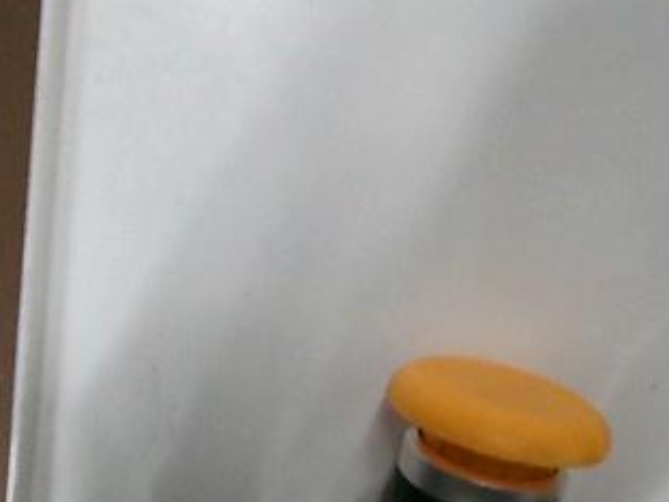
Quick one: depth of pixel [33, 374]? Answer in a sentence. The distance from the camera to pixel [33, 374] is 15.4 centimeters.
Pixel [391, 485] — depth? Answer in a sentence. Pixel [391, 485] is at a depth of 16.4 centimeters.
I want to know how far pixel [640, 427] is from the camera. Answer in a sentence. In camera coordinates, pixel [640, 427] has a depth of 16.3 centimeters.
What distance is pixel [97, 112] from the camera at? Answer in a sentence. Relative to the camera, pixel [97, 112] sits at a depth of 15.5 centimeters.
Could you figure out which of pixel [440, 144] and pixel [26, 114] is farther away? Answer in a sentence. Checking pixel [440, 144] against pixel [26, 114], the farther from the camera turns out to be pixel [26, 114].
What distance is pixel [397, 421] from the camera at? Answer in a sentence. From the lens, pixel [397, 421] is about 16.3 centimeters away.
